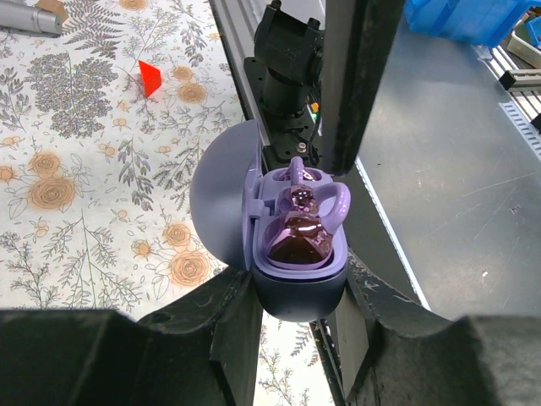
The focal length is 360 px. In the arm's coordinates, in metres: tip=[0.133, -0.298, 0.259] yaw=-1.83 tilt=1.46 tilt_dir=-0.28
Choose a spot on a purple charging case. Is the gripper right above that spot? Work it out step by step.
Purple charging case: at (234, 194)
Where the gripper would land: (299, 252)
Gap right in the picture: about -0.028 m
Gap up in the picture: about -0.011 m (measured parallel to the ground, though from here the point appears above the landing spot)
Picture right, in the arm's axes = (cos(yaw), sin(yaw)) = (cos(-1.83), sin(-1.83)) = (-0.256, -0.967)
Picture up, in the arm's axes = (-sin(yaw), cos(yaw)) = (0.967, -0.256)
Move = gap right * picture right + gap up * picture up = -0.028 * (-0.256, -0.967) + (-0.011) * (0.967, -0.256) = (-0.003, 0.030) m
Target = tip + move = (0.133, -0.298) + (-0.003, 0.030) = (0.130, -0.268) m
Length of the move = sqrt((-0.003)^2 + 0.030^2) = 0.030 m
Lined up (within 0.02 m)? 0.030 >= 0.02, so no
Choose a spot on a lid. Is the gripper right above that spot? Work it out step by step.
Lid: at (229, 171)
Where the gripper would land: (299, 252)
Gap right in the picture: about -0.030 m
Gap up in the picture: about 0.000 m
Picture right, in the arm's axes = (cos(yaw), sin(yaw)) = (cos(-1.83), sin(-1.83)) = (-0.256, -0.967)
Picture up, in the arm's axes = (-sin(yaw), cos(yaw)) = (0.967, -0.256)
Move = gap right * picture right + gap up * picture up = -0.030 * (-0.256, -0.967) + 0.000 * (0.967, -0.256) = (0.008, 0.029) m
Target = tip + move = (0.133, -0.298) + (0.008, 0.029) = (0.141, -0.269) m
Length of the move = sqrt(0.008^2 + 0.029^2) = 0.030 m
Lined up (within 0.02 m)? 0.030 >= 0.02, so no
